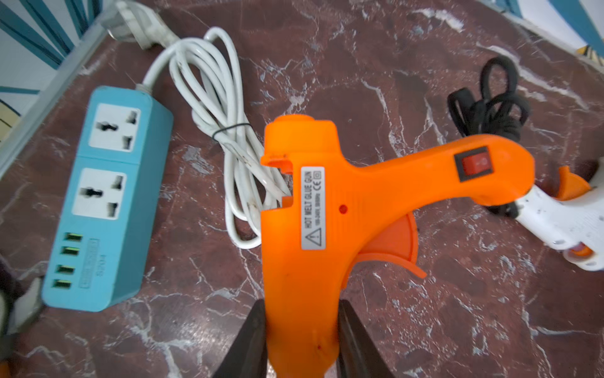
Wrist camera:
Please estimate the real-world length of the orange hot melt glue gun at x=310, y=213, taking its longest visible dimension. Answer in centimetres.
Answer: ~2.8 cm
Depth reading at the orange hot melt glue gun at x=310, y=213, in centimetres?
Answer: ~7.6 cm
